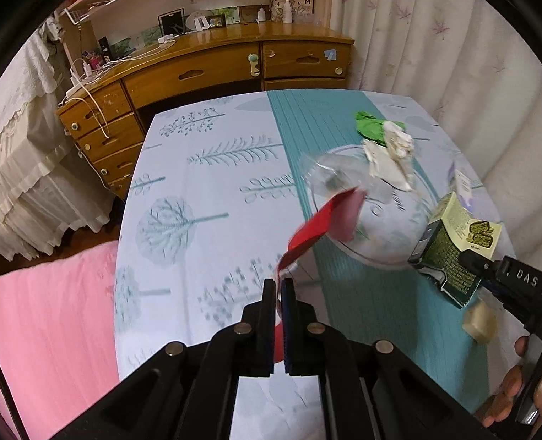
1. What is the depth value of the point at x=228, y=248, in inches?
9.4in.
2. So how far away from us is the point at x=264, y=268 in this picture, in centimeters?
22.7cm.
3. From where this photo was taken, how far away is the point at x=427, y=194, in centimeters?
27.4cm.
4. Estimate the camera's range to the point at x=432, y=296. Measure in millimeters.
199mm.
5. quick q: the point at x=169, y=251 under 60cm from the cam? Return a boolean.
True
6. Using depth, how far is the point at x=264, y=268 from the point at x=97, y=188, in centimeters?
113.5cm.
